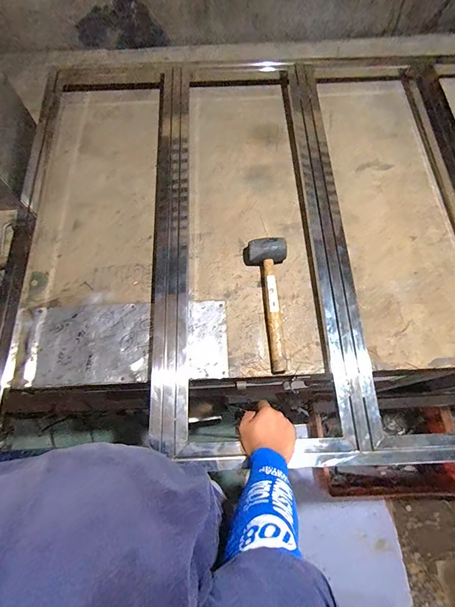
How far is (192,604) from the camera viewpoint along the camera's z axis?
0.21 m

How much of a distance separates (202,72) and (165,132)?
275mm

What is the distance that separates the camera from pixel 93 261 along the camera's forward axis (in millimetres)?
841

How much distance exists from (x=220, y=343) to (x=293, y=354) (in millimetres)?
174

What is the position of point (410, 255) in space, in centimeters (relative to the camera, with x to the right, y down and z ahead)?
(48.5, -12.9, 84.7)

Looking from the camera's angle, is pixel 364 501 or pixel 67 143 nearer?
pixel 67 143

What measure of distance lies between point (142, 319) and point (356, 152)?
81.0cm

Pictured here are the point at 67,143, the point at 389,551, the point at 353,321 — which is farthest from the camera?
the point at 389,551

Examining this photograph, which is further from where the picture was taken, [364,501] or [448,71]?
[364,501]

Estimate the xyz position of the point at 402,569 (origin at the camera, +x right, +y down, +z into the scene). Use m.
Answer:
(0.652, 0.994, 1.189)

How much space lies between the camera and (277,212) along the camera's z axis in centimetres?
91.6

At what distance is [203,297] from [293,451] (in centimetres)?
40.6

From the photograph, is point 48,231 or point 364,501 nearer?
point 48,231

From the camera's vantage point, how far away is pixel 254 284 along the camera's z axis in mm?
826

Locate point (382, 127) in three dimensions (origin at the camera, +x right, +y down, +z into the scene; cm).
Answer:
(48.7, -55.5, 100.3)

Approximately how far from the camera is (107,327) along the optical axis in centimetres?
77.4

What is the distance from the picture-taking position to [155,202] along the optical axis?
2.990 feet

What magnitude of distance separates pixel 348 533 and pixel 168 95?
5.764 ft

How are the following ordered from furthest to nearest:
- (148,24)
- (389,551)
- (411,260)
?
(148,24) > (389,551) > (411,260)

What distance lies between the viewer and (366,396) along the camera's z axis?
67.0cm

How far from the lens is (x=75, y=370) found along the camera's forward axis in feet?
2.40

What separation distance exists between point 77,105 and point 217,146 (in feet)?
1.65

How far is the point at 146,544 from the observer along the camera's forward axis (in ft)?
0.81
